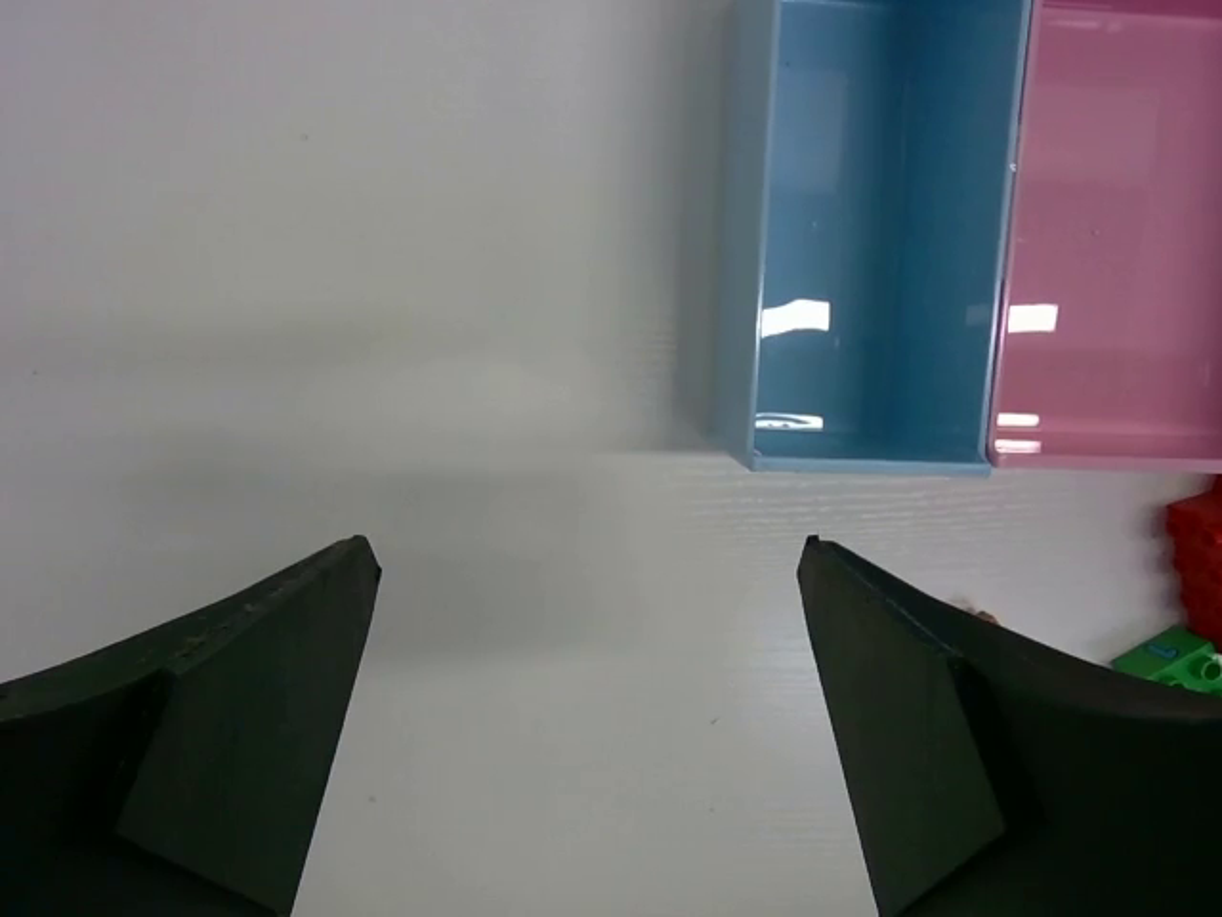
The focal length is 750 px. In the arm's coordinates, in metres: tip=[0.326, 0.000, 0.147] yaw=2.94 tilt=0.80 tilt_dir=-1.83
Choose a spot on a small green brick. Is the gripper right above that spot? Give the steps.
Small green brick: pixel (1180, 660)
Spot straight below the gripper: (579, 481)
Gap right in the picture ≈ 0.239 m
Gap up in the picture ≈ -0.074 m
Picture right, in the arm's axes = (cos(yaw), sin(yaw)) = (cos(2.94), sin(2.94)) = (-0.980, 0.200)
Picture up, in the arm's axes = (-sin(yaw), cos(yaw)) = (-0.200, -0.980)
Move = gap right * picture right + gap up * picture up = 0.239 * (-0.980, 0.200) + (-0.074) * (-0.200, -0.980) = (-0.219, 0.120) m
Goal = tip + move = (0.326, 0.000) + (-0.219, 0.120) = (0.107, 0.120) m
Distance to move = sqrt((-0.219)^2 + 0.120^2) = 0.250 m
Lined up (within 0.02 m)? 0.250 >= 0.02, so no
